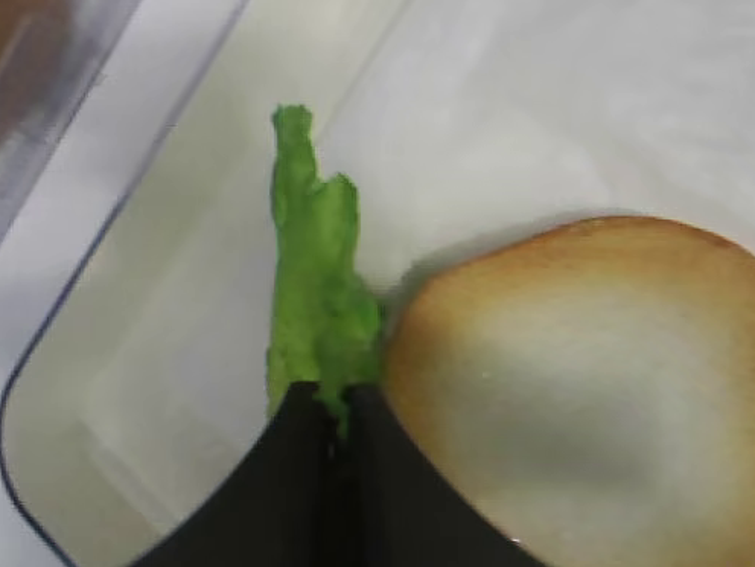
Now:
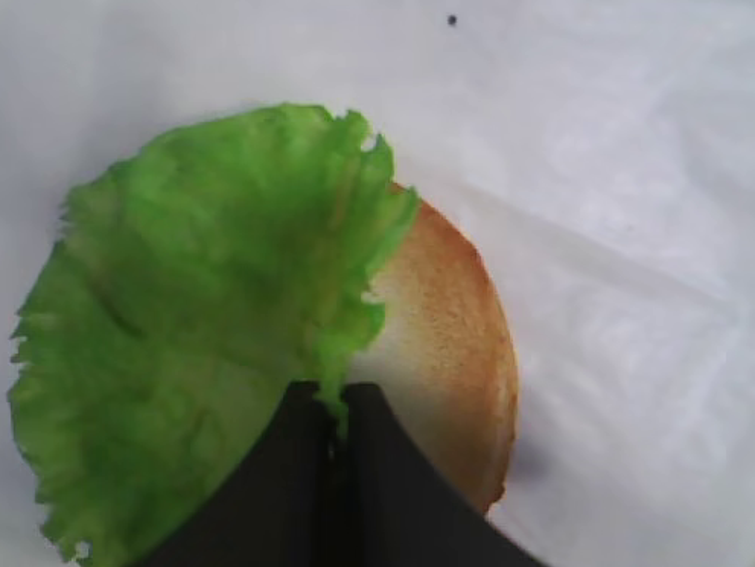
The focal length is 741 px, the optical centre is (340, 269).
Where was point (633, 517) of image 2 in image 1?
out of view
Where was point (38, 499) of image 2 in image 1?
hidden
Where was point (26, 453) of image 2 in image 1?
hidden
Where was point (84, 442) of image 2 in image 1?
hidden
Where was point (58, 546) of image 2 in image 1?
hidden
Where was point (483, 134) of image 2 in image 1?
out of view
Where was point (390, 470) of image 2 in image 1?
on the gripper
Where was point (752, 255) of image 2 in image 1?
out of view
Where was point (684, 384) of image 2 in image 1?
out of view
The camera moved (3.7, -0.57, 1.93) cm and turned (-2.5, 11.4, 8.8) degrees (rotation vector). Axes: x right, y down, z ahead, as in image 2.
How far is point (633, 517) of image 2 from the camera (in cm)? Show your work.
Match in image 1: out of view, so can't triangulate
Estimated depth: about 15.8 cm
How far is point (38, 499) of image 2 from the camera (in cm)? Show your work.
Match in image 1: hidden, so can't triangulate
Estimated depth: about 16.2 cm
